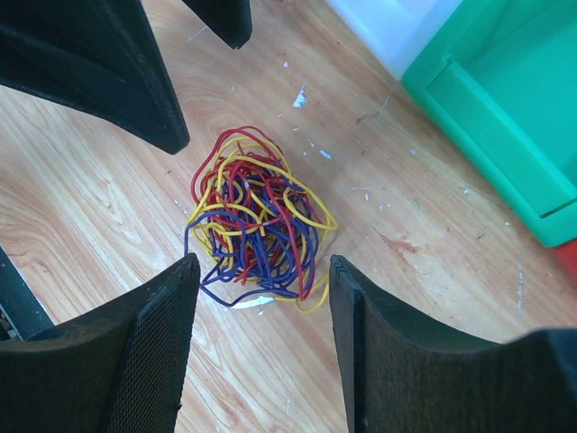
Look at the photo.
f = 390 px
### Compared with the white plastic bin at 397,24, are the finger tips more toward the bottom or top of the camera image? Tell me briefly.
The finger tips are closer to the bottom edge than the white plastic bin at 397,24.

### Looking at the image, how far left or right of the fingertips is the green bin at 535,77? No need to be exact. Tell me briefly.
It comes to 16 cm to the right.

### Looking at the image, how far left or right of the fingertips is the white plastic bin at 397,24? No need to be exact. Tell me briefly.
It comes to 7 cm to the right.

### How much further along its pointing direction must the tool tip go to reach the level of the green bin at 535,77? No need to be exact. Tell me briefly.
It's 14 cm.

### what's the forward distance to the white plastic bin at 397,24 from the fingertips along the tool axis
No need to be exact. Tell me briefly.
Approx. 14 cm.

